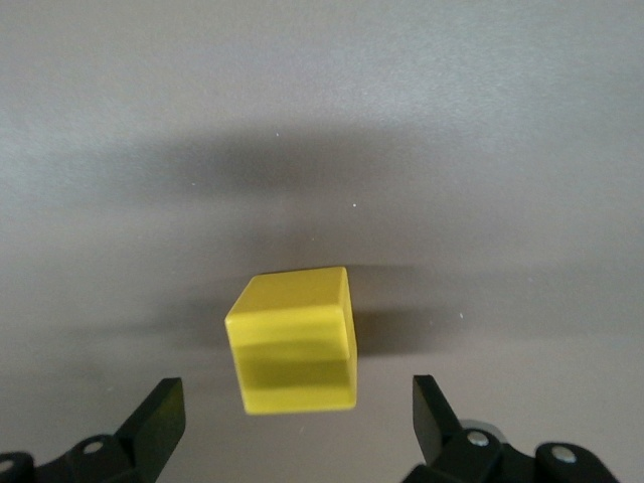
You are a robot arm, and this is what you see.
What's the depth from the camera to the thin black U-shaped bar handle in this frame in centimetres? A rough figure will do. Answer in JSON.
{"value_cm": null}
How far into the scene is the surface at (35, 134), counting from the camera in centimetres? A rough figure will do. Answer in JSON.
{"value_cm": 20}
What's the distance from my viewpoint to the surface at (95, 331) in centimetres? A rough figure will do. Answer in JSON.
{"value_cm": 23}
